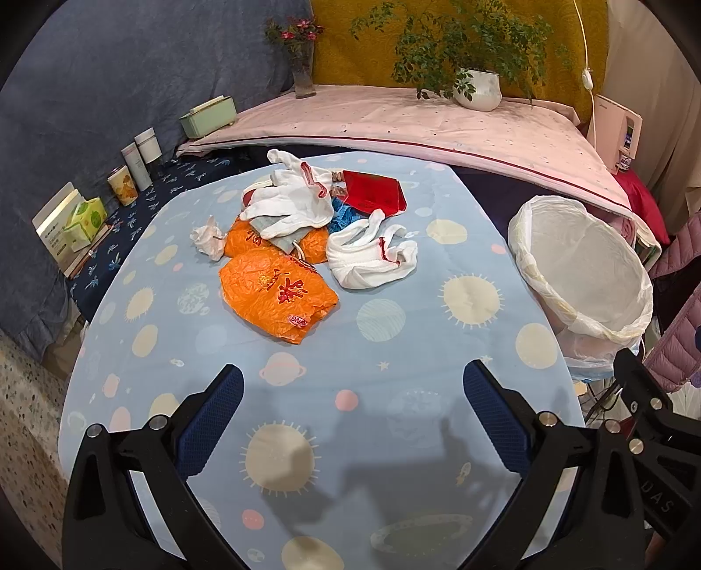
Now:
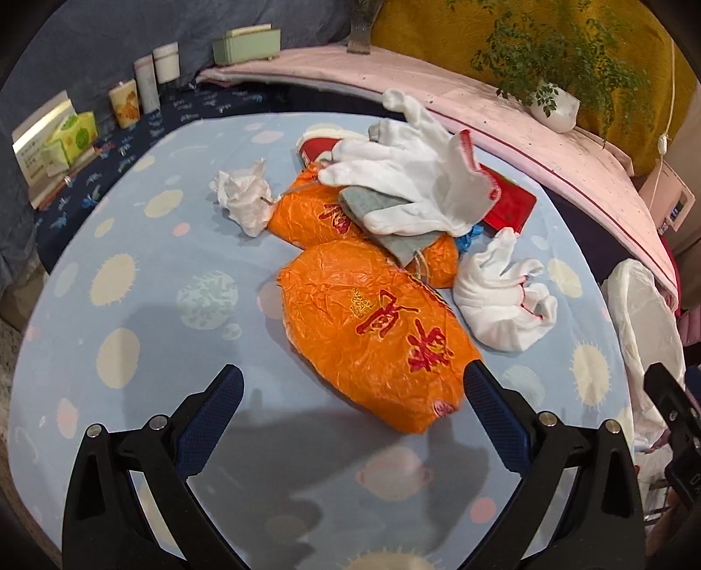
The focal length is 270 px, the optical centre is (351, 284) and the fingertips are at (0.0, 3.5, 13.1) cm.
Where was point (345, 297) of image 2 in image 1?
[254, 276]
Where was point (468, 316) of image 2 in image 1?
[336, 273]
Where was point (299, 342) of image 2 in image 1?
[231, 303]
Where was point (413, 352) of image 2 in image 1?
[280, 293]
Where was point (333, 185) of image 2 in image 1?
[245, 220]
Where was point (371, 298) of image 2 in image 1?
[269, 274]
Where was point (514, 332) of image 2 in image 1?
[356, 274]
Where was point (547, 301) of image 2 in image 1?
[405, 250]
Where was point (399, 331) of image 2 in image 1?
[276, 285]
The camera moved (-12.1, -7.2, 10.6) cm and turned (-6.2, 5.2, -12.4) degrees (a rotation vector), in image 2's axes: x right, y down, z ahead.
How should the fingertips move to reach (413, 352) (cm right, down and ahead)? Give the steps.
In image 1: (280, 293)
Lens distortion: small
Without the rotation = (280, 293) rotated by (6.2, -5.2, 12.4) degrees = (256, 245)
Parallax in x = 256 - 413 = -157 px
Pixels from centre = 256 - 351 = -95 px
Depth = (focal length × move right - pixels from centre × move ahead) / parallax = (270 × (-12.1) - (-95) × 10.6) / (-157) = (-3267 - (-1007)) / (-157) = -2260 / (-157) = 14.4 cm
Right of the camera ≈ 3.4 cm
Down from the camera ≈ 3.8 cm
From the fingertips = (right, down, depth) - fingertips = (3.4, 3.8, 14.4) - (0.0, 3.5, 13.1) = (3.4, 0.3, 1.3) cm
Would closing now pinch that exact spot? maybe
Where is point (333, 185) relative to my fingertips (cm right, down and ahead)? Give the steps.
In image 1: (245, 220)
Lens distortion: too large to triangulate
Depth ≈ 18.2 cm
Right of the camera ≈ -1.3 cm
Down from the camera ≈ -7.0 cm
From the fingertips = (right, down, depth) - fingertips = (-1.3, -7.0, 18.2) - (0.0, 3.5, 13.1) = (-1.3, -10.5, 5.1) cm
Would closing now pinch that exact spot? no
